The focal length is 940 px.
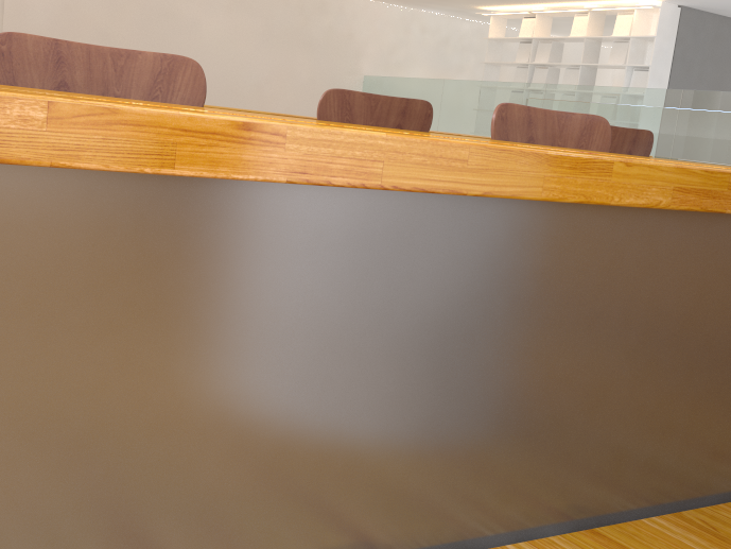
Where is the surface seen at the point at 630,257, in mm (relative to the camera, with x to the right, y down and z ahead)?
(286, -19, 1039)

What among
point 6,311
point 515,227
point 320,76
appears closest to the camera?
point 6,311

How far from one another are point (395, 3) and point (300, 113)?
217 cm

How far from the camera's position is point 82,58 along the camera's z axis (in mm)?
1551

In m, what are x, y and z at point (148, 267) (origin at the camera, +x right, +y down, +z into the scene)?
(-0.17, -0.01, 0.72)

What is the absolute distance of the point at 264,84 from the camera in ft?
42.2

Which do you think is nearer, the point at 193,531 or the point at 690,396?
the point at 193,531

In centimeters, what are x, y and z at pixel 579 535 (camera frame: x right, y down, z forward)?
(23, 28, 105)

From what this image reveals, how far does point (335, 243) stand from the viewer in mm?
815

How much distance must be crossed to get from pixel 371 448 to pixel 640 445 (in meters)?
0.39

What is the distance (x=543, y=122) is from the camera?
7.34ft

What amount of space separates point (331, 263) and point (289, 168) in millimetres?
100

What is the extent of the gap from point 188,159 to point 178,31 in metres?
11.9

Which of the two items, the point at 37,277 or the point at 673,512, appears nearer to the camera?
the point at 37,277

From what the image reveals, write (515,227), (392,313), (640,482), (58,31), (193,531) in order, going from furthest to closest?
(58,31), (640,482), (515,227), (392,313), (193,531)

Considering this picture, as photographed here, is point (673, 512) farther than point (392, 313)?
Yes

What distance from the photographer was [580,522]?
1.08 m

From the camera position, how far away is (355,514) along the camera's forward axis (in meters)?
0.89

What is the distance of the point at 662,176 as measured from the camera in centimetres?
103

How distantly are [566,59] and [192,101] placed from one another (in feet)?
49.7

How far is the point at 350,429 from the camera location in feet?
2.84

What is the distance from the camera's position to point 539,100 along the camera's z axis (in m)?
4.28
